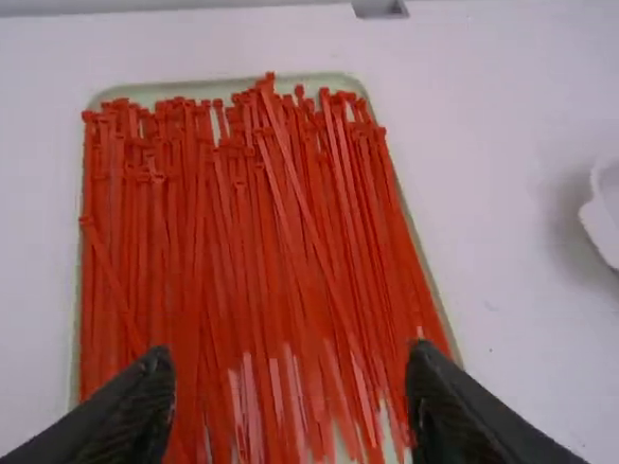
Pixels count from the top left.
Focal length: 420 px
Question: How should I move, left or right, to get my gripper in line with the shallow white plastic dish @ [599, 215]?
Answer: right

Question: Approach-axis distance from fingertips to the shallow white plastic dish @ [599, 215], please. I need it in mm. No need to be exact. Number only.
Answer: 221

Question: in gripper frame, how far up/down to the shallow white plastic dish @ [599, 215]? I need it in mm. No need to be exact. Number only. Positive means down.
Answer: 72

